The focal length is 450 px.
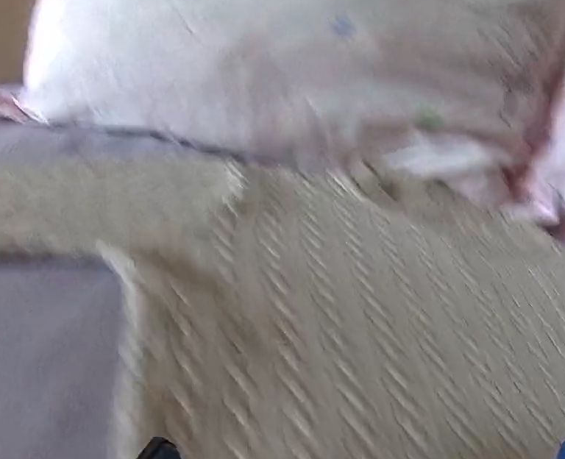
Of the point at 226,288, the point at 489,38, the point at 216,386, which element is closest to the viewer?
the point at 216,386

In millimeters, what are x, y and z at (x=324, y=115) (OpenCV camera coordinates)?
(34, -103, 395)

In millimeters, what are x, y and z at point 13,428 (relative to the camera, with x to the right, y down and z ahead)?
(-114, 71, 147)

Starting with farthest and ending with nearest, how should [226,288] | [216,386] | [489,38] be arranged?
[489,38] > [226,288] > [216,386]

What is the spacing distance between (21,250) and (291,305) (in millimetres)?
167

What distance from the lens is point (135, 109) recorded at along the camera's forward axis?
39.8cm

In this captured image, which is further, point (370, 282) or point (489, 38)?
point (489, 38)

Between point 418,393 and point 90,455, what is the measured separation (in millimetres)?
151

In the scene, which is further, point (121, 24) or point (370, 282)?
point (121, 24)

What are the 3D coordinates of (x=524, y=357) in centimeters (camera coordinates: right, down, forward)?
(14.8, 7.5, 24.1)

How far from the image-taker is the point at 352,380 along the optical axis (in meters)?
0.200

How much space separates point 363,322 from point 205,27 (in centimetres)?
28.8

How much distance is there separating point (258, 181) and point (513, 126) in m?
0.279

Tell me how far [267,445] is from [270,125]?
296 mm

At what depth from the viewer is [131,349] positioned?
19.2 cm

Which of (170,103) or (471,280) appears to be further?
(170,103)

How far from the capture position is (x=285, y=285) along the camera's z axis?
0.255m

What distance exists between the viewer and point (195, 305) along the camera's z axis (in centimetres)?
22.5

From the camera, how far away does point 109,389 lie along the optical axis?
0.571 feet

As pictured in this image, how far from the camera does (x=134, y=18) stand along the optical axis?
1.214ft

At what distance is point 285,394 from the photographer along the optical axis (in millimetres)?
185

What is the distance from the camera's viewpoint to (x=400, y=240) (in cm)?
33.7

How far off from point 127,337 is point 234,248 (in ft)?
0.319
